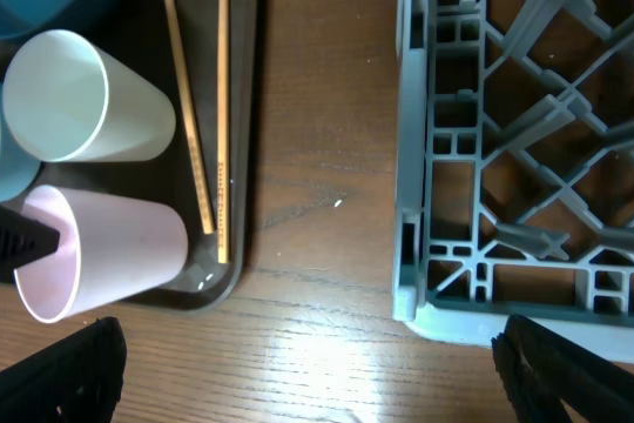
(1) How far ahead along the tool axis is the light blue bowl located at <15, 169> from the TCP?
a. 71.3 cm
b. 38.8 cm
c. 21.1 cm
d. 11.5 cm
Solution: c
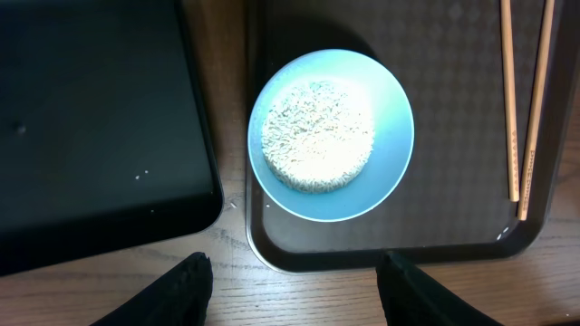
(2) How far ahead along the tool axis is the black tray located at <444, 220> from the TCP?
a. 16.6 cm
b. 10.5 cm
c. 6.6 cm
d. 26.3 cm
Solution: a
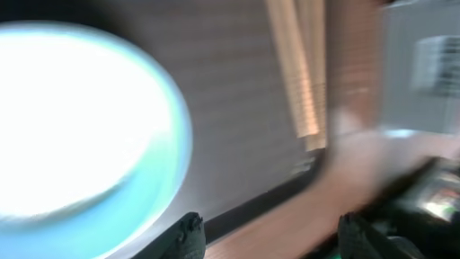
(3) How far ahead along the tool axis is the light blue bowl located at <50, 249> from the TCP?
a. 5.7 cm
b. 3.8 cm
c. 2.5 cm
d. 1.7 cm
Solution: b
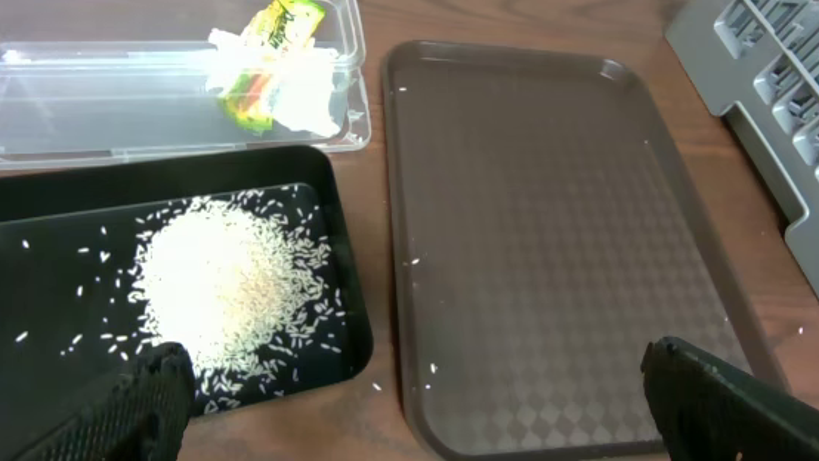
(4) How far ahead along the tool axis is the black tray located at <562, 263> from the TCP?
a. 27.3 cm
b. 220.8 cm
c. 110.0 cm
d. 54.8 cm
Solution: a
